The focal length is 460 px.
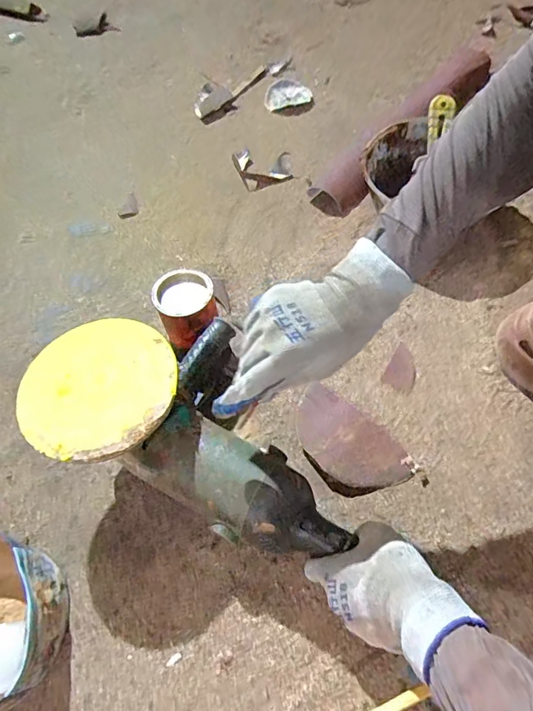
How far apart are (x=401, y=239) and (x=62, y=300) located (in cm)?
50.5

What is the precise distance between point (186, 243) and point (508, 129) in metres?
0.479

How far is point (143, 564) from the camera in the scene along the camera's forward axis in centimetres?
45.7

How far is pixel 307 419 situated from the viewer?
0.528 meters

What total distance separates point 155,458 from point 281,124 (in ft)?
2.287

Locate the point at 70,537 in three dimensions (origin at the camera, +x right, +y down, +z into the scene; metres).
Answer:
(-0.208, 0.193, 0.471)

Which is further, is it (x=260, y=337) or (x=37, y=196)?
(x=37, y=196)

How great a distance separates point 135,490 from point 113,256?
0.380m

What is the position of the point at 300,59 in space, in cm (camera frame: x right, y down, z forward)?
(7.2, -62.5, 99.6)

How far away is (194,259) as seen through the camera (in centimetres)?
68.8

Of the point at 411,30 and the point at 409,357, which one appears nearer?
the point at 409,357

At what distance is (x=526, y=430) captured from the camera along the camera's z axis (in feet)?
1.674

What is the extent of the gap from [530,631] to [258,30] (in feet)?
3.977

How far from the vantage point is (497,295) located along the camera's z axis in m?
0.623

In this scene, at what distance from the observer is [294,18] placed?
1.082m

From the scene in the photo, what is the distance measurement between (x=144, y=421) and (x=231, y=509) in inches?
4.43

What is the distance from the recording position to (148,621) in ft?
1.398

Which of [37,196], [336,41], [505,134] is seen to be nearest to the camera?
[505,134]

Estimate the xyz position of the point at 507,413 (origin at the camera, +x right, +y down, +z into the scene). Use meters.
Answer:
(0.276, 0.068, 0.523)

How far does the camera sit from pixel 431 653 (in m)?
0.285

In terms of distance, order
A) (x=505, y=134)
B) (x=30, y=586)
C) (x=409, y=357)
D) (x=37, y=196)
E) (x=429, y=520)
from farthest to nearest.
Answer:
1. (x=37, y=196)
2. (x=409, y=357)
3. (x=429, y=520)
4. (x=30, y=586)
5. (x=505, y=134)

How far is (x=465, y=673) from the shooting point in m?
0.268
